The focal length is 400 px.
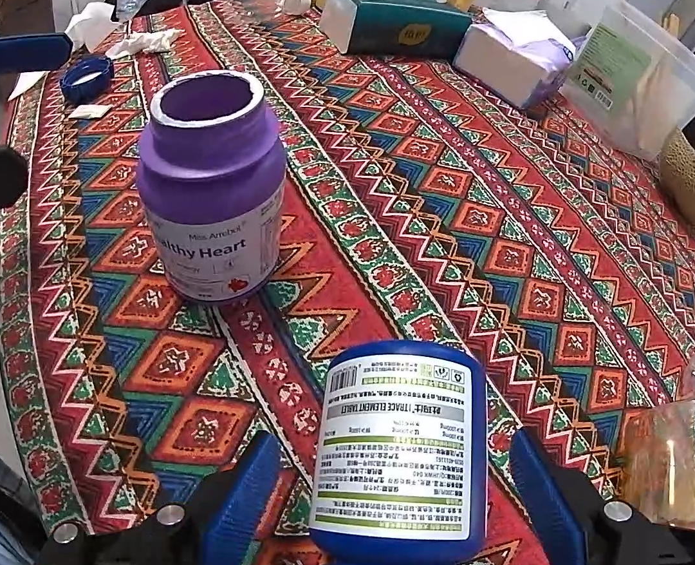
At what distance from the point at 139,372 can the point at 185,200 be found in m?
0.088

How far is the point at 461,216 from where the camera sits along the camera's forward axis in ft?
0.846

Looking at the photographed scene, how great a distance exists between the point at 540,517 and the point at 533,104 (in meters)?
0.423

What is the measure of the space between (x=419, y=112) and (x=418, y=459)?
29.8cm

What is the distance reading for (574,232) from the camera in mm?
279

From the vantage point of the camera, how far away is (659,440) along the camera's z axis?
0.143 m

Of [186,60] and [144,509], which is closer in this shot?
[144,509]

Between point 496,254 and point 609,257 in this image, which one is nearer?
point 496,254

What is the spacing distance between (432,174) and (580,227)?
0.437 ft

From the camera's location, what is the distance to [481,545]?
99 mm

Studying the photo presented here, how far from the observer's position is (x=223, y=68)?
12.35 inches

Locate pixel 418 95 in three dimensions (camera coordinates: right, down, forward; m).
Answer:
(0.061, -0.178, 0.340)

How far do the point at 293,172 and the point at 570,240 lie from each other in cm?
21.1

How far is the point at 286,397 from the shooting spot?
0.173 meters

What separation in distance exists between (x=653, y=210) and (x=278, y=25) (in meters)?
0.475

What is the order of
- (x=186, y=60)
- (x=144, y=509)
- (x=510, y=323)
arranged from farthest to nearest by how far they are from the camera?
(x=186, y=60) → (x=510, y=323) → (x=144, y=509)

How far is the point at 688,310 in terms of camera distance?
0.880ft

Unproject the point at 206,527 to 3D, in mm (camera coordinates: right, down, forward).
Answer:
(-31, 49, 67)

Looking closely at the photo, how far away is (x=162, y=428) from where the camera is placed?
0.154m

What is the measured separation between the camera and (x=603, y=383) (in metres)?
0.207

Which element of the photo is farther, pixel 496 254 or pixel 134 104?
pixel 134 104

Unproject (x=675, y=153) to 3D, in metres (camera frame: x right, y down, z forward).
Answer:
(0.377, -0.171, 0.332)

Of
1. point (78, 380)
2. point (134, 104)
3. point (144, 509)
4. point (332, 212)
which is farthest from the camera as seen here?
point (134, 104)
